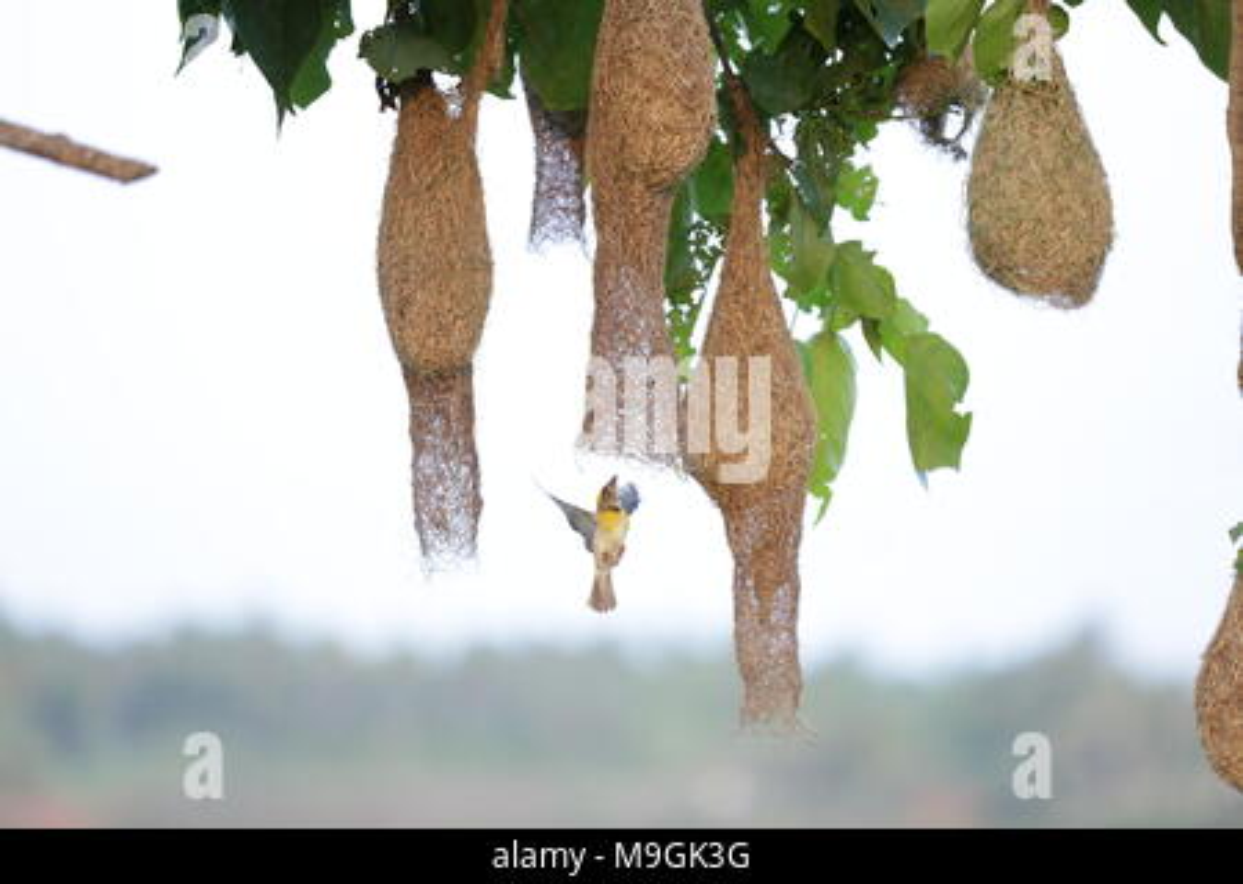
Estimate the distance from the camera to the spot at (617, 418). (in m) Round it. 3.3
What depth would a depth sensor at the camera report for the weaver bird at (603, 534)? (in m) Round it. 3.6
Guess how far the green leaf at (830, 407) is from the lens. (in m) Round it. 4.1
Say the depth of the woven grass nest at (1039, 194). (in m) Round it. 3.4
